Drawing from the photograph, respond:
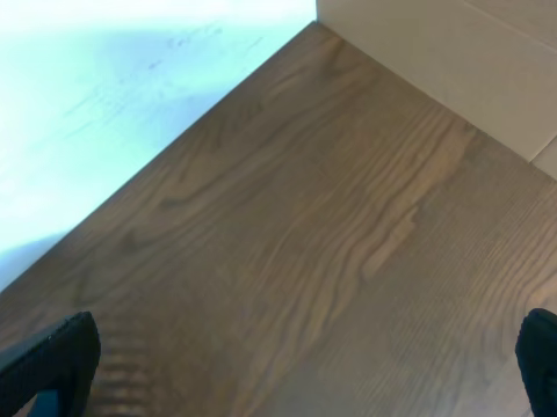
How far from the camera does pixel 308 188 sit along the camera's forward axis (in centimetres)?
52.7

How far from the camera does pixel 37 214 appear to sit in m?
0.503

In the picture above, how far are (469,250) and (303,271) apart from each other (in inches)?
8.48

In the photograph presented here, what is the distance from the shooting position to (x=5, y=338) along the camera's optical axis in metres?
0.524

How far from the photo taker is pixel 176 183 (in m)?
0.562

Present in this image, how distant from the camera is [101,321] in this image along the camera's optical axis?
511 millimetres

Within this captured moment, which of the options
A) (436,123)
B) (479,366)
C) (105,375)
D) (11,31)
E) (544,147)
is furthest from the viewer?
(436,123)

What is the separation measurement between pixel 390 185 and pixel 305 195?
0.118 metres

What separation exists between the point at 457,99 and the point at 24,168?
1.803ft

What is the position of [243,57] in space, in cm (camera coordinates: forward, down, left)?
(57.1, -22.8, 5.2)

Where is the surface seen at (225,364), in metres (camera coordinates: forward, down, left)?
(0.466, 0.190, 0.063)

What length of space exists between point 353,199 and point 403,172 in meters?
0.081

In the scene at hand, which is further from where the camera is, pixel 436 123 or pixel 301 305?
pixel 436 123

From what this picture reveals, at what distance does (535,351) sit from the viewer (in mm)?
85

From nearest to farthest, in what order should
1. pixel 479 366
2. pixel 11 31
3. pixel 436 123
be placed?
pixel 11 31 < pixel 479 366 < pixel 436 123

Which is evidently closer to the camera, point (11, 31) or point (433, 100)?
point (11, 31)

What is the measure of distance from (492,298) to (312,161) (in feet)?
0.969

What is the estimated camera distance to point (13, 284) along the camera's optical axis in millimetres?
549

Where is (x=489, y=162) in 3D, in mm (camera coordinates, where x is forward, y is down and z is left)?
(498, -64, -293)

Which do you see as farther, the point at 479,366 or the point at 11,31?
the point at 479,366

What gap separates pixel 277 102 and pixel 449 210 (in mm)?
299

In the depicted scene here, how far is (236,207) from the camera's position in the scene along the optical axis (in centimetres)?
53.5

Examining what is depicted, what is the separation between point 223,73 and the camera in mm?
564
